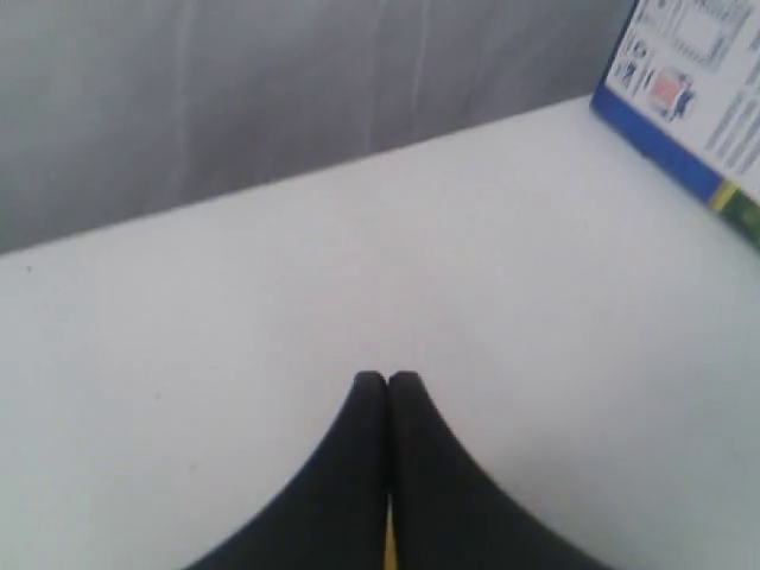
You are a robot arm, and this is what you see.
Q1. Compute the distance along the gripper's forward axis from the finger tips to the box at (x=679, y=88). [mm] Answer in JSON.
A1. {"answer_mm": 205}

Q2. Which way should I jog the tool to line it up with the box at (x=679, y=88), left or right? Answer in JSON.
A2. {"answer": "right"}

